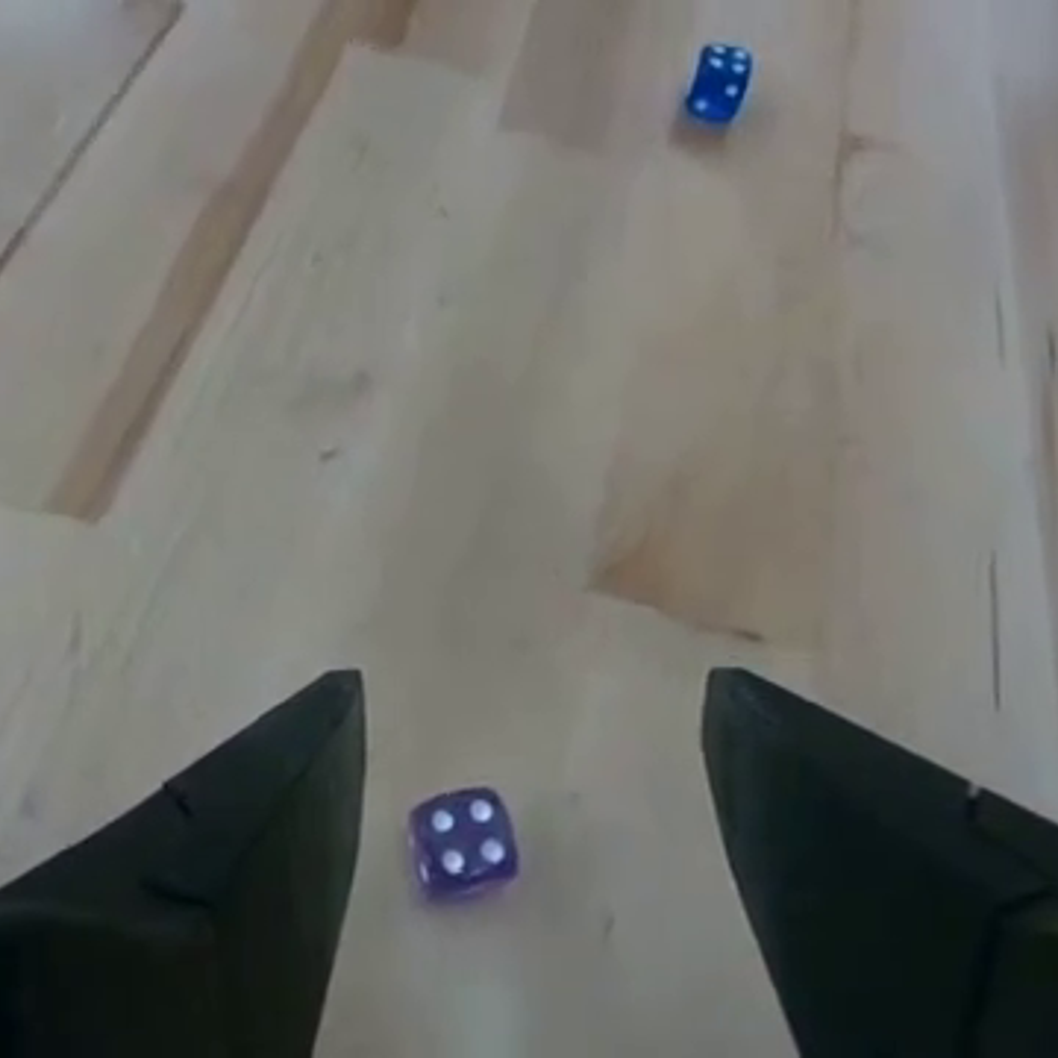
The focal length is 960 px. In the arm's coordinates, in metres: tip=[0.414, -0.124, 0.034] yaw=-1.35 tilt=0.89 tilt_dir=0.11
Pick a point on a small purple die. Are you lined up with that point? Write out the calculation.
Small purple die: at (462, 839)
Spot straight below the gripper: (487, 796)
Offset right in the image ≈ -0.003 m
Offset up in the image ≈ -0.005 m
Image right, in the arm's axes = (cos(yaw), sin(yaw)) = (cos(-1.35), sin(-1.35)) = (0.219, -0.976)
Image up, in the arm's axes = (-sin(yaw), cos(yaw)) = (0.976, 0.219)
Move = offset right · image right + offset up · image up = -0.003 · (0.219, -0.976) + (-0.005) · (0.976, 0.219) = (-0.006, 0.002) m
Target = tip + move = (0.414, -0.124) + (-0.006, 0.002) = (0.408, -0.122) m
Length of the move = √((-0.006)² + 0.002²) = 0.006 m
Lined up (within 0.02 m)? 0.006 < 0.02, so yes
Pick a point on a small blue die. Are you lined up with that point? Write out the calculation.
Small blue die: at (724, 69)
Spot straight below the gripper: (487, 796)
Offset right in the image ≈ 0.063 m
Offset up in the image ≈ 0.187 m
Image right, in the arm's axes = (cos(yaw), sin(yaw)) = (cos(-1.35), sin(-1.35)) = (0.219, -0.976)
Image up, in the arm's axes = (-sin(yaw), cos(yaw)) = (0.976, 0.219)
Move = offset right · image right + offset up · image up = 0.063 · (0.219, -0.976) + 0.187 · (0.976, 0.219) = (0.196, -0.021) m
Target = tip + move = (0.414, -0.124) + (0.196, -0.021) = (0.610, -0.145) m
Length of the move = √(0.196² + (-0.021)²) = 0.197 m
Lined up (within 0.02 m)? 0.197 ≥ 0.02, so no
